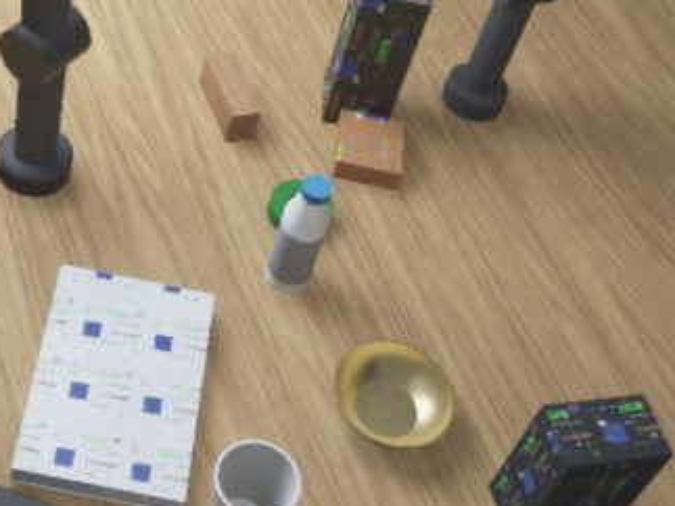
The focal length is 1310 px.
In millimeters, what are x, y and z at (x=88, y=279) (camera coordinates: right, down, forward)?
(-248, 27, 1297)

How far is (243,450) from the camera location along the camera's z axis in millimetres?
1167

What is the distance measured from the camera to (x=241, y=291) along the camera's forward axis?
1366 mm

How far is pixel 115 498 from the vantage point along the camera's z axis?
3.901 ft

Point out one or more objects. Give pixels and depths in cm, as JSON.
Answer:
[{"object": "box", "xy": [368, 149], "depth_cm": 149.1}]

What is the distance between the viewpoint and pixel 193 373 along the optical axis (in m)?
1.261

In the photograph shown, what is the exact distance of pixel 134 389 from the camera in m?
1.234

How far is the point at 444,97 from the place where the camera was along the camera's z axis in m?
1.601

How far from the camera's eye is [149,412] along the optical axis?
122.3cm

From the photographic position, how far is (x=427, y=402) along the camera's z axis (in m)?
1.327

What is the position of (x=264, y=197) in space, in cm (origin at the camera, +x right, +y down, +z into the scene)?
(-8.1, -6.1, 145.1)
